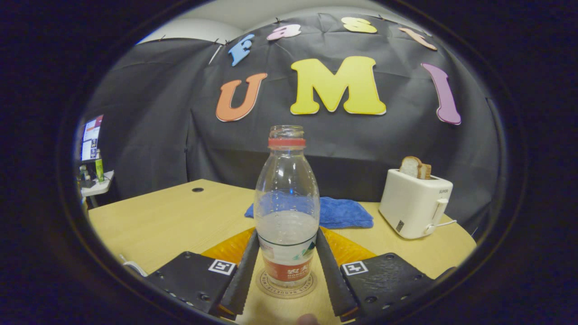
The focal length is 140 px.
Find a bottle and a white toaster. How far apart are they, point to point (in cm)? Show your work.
Bottle: at (286, 204), depth: about 10.5 cm
White toaster: at (400, 209), depth: about 28.3 cm
Gap in the image plane: about 30.8 cm
Depth gap = 28.3 - 10.5 = 17.8 cm
Total distance = sqrt(gap in the image plane^2 + depth gap^2) = sqrt(30.8^2 + 17.8^2) = 35.6 cm
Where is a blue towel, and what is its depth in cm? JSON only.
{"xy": [344, 213], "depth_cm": 38.4}
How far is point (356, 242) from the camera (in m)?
0.268
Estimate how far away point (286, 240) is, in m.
0.104
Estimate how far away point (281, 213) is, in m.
0.104
